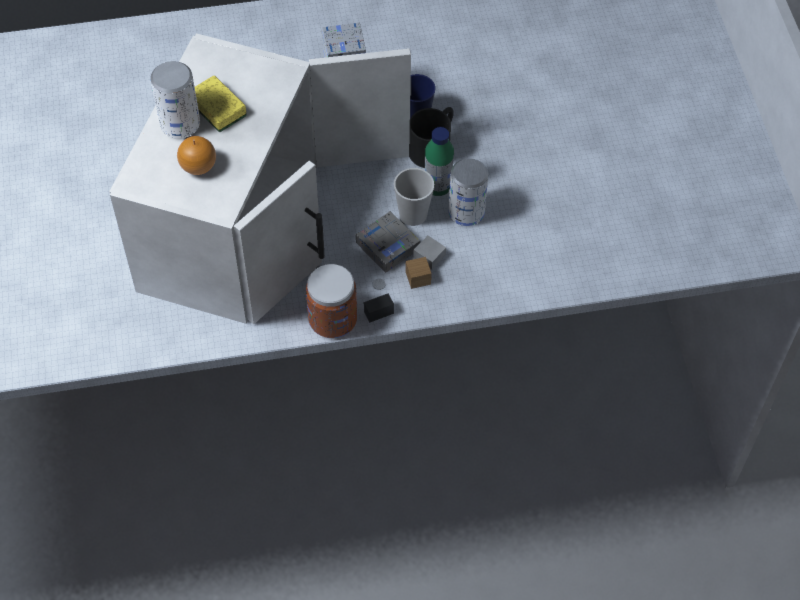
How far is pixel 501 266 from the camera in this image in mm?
2615

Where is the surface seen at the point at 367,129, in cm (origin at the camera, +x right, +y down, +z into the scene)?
(-5.9, -30.9, 265.5)

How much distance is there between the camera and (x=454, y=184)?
8.441 feet

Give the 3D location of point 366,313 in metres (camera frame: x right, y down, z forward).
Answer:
(-0.058, 0.023, 2.546)

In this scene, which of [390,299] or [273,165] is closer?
[390,299]

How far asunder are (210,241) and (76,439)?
1.230m

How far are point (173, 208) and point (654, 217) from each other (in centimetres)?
89.4

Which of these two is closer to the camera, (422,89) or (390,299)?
(390,299)

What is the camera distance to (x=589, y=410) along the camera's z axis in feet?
11.394

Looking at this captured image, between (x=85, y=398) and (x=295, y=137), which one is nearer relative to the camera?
(x=295, y=137)

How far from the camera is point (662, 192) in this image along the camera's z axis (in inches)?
106.51

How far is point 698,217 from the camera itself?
8.778 ft

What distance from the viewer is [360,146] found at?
8.838 feet

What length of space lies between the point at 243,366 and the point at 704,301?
109.7cm

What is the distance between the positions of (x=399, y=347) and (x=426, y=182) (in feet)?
3.257

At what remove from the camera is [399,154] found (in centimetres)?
273.1

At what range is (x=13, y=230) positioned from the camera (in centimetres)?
264.9

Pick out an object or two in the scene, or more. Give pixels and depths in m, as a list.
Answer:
- bottle (439, 160): 2.608 m
- can (468, 192): 2.570 m
